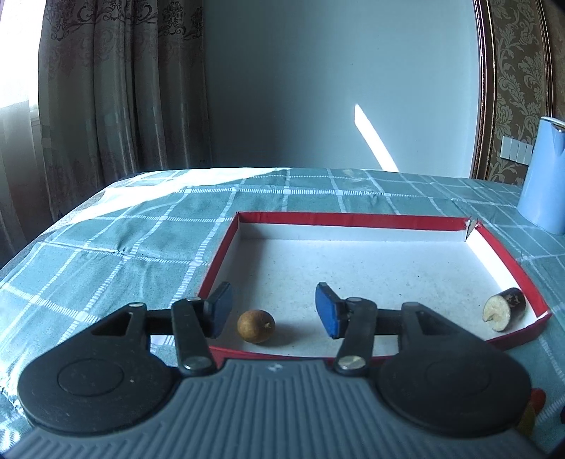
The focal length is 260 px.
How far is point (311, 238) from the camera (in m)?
0.31
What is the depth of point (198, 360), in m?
0.06
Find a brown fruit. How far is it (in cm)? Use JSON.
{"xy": [256, 326], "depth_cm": 17.4}
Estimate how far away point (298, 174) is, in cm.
56.3
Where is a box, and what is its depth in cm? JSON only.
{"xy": [226, 247], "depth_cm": 26.2}
